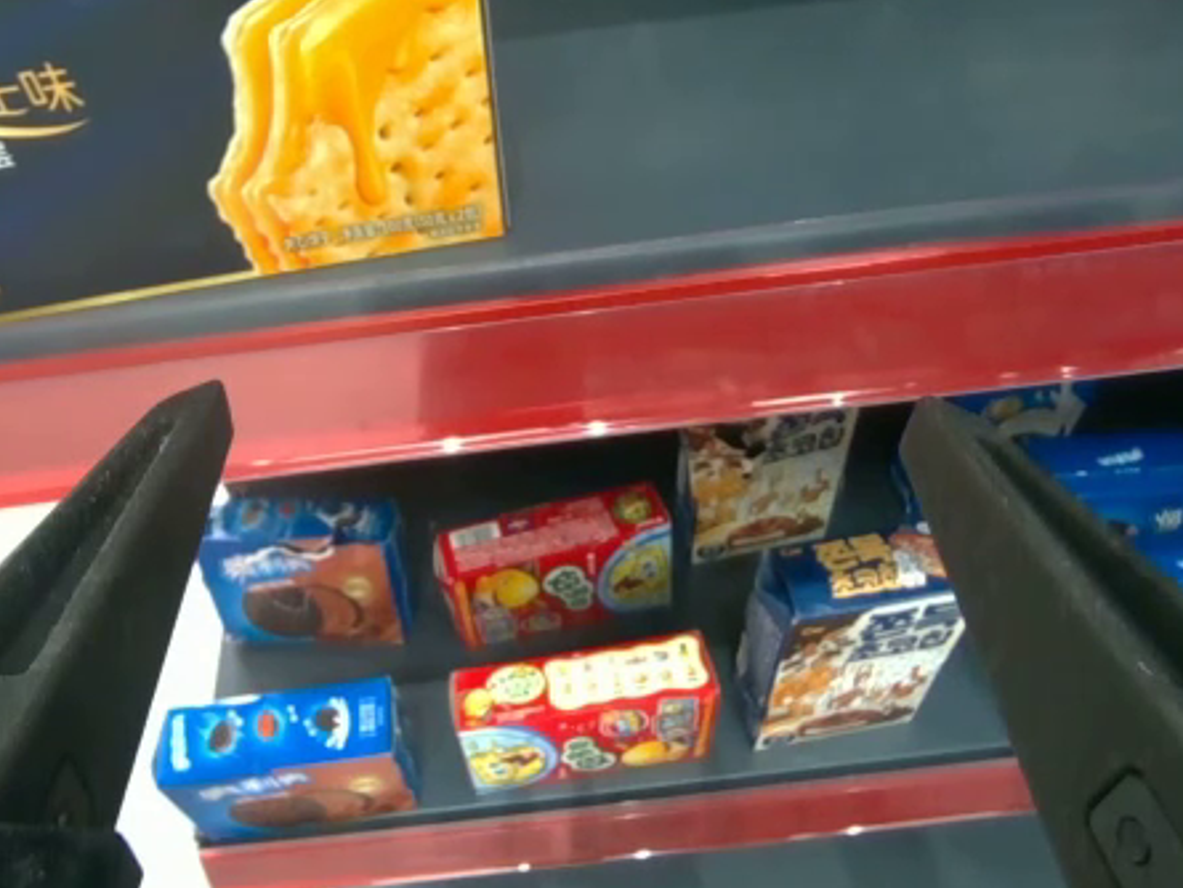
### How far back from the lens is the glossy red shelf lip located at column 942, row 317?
22.9 cm

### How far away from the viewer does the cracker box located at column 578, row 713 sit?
46.3 cm

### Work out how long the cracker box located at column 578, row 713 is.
14.0 cm

